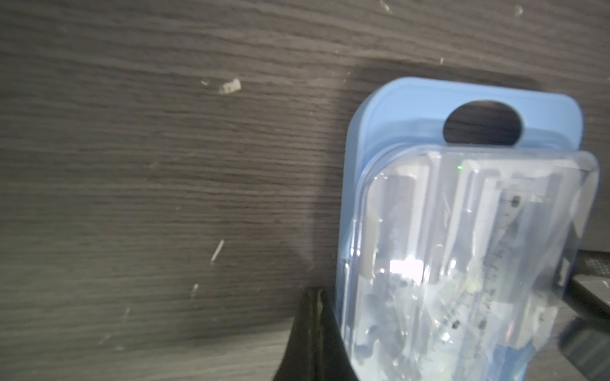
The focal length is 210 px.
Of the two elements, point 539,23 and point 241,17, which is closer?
point 241,17

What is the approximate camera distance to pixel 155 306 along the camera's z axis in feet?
0.269

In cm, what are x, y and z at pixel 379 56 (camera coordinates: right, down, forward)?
(2.6, -4.4, 7.8)

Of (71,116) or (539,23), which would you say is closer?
(71,116)

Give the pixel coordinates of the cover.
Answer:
(413, 230)

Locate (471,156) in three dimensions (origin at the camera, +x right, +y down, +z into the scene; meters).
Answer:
(0.058, -0.010, 0.075)

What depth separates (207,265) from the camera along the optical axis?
0.083 meters

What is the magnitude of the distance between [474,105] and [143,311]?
5.76 inches

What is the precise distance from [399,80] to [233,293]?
98 mm

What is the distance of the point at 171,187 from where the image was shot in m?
0.074

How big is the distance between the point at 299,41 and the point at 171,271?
0.091 meters

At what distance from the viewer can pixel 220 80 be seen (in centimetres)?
7.0

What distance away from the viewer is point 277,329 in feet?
0.314

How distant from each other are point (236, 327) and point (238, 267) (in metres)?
0.027

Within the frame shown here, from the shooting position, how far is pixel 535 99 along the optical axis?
0.264ft

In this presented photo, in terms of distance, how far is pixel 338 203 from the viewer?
8.9cm

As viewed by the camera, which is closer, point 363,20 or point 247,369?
point 363,20

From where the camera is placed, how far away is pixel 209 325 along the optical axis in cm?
8.8
